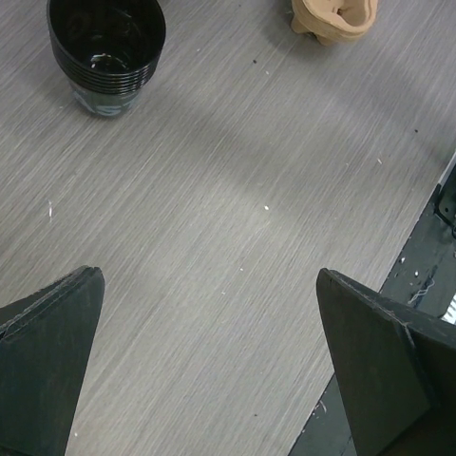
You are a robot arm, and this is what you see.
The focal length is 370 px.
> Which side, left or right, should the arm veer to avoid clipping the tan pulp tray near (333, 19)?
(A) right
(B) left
(B) left
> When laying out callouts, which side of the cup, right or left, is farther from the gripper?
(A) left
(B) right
(A) left
